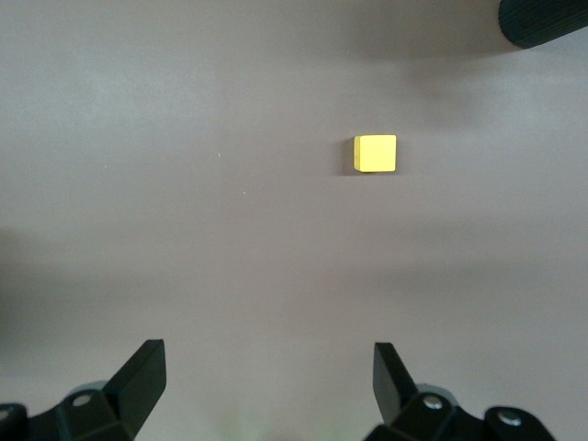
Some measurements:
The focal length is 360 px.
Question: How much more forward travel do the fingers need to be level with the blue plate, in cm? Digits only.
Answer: not in the image

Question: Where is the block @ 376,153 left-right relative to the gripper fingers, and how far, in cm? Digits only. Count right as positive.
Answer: 12.4

